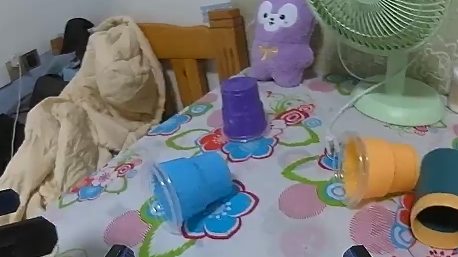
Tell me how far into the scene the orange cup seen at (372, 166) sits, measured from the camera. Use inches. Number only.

10.9

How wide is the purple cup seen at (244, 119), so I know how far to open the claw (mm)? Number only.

58

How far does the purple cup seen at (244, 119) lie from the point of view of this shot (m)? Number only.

0.428

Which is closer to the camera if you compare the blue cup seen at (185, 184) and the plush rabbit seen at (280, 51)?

blue cup

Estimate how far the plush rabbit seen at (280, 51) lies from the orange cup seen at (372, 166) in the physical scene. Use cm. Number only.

35.7

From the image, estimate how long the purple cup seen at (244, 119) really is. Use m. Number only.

0.094

